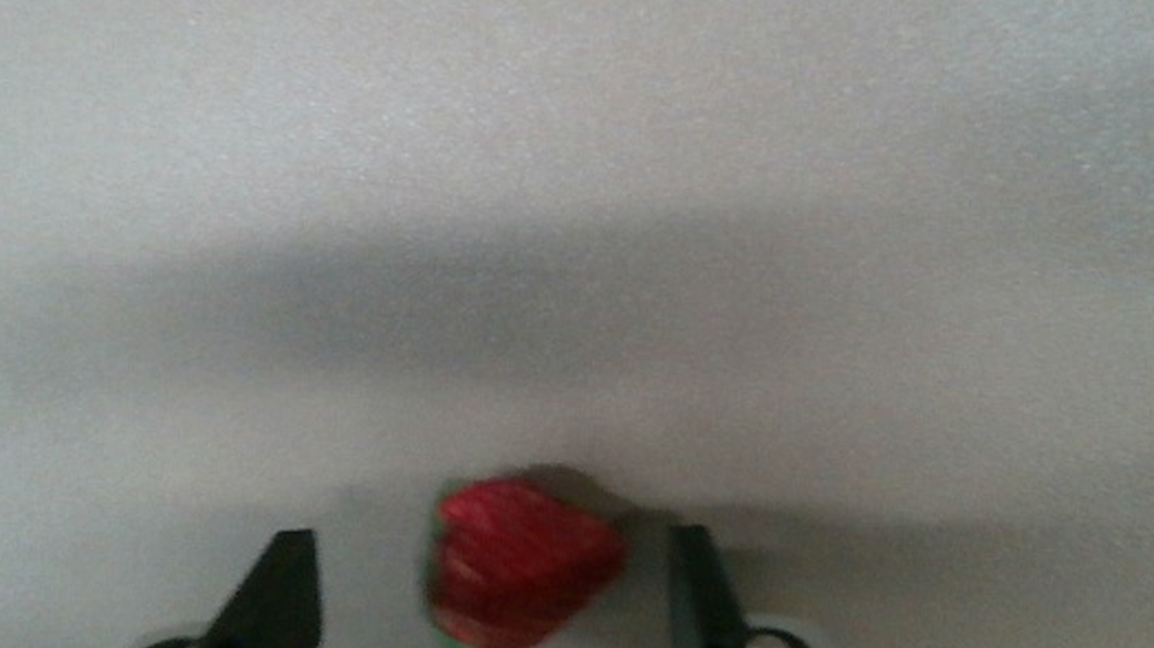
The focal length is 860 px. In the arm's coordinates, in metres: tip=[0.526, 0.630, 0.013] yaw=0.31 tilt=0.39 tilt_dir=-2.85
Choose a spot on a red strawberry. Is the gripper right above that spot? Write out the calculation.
Red strawberry: at (527, 558)
Where the gripper would land: (493, 562)
Error right in the image ≈ 0.009 m
Error up in the image ≈ 0.005 m
Image right, in the arm's axes = (cos(yaw), sin(yaw)) = (cos(0.31), sin(0.31)) = (0.952, 0.305)
Image up, in the arm's axes = (-sin(yaw), cos(yaw)) = (-0.305, 0.952)
Move = error right × image right + error up × image up = 0.009 × (0.952, 0.305) + 0.005 × (-0.305, 0.952) = (0.007, 0.008) m
New position = tip + move = (0.526, 0.630) + (0.007, 0.008) = (0.533, 0.638) m
Distance to move = √(0.007² + 0.008²) = 0.011 m
Lined up (within 0.02 m)? 0.011 < 0.02, so yes
